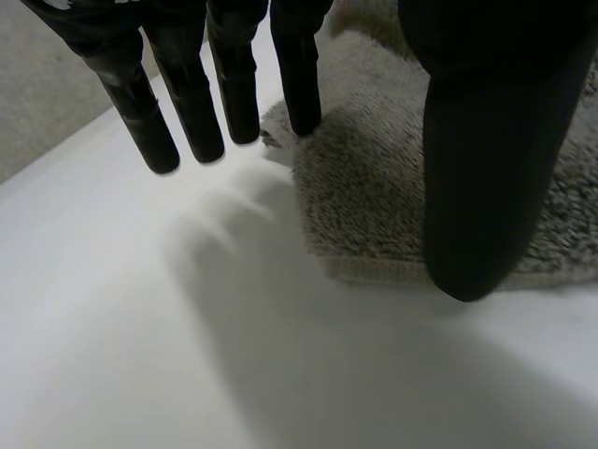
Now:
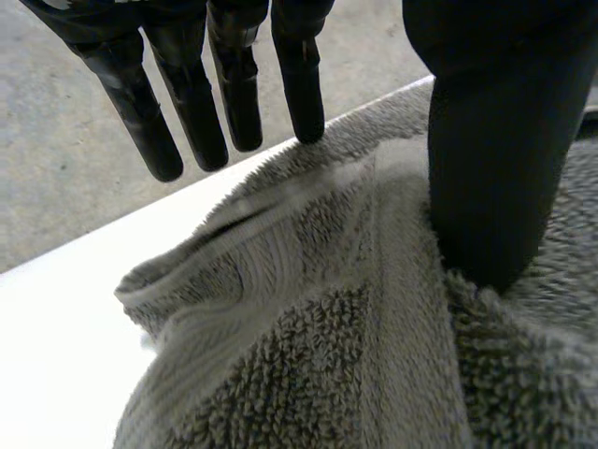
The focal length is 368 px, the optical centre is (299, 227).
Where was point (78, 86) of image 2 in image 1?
out of view
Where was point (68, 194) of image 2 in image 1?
[70, 84]
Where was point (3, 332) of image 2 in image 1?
[74, 176]
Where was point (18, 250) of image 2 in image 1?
[42, 139]
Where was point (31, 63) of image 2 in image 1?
out of view
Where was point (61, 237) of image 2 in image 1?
[74, 124]
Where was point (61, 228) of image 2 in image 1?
[72, 116]
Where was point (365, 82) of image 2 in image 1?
out of view
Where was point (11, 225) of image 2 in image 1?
[30, 118]
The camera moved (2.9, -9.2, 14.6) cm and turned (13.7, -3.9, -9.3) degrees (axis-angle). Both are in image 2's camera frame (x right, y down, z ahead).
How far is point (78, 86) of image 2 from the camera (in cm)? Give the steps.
In image 1: out of view, so can't triangulate
Estimated depth ≈ 50.5 cm
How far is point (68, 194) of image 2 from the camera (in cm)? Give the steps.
In image 1: (70, 84)
Lens distortion: small
Without the rotation = (70, 84) rotated by (-13.7, 3.9, 9.3) degrees = (134, 152)
Parallax in x = 134 − 68 = 66 px
Pixels from centre = 134 − 299 = -165 px
Depth = (focal length × move right − pixels from centre × move ahead) ÷ parallax = (368 × 2.9 − (-165) × 14.6) ÷ 66 = (1067.2 − (-2409)) ÷ 66 = 3476.2 ÷ 66 = 52.7 cm
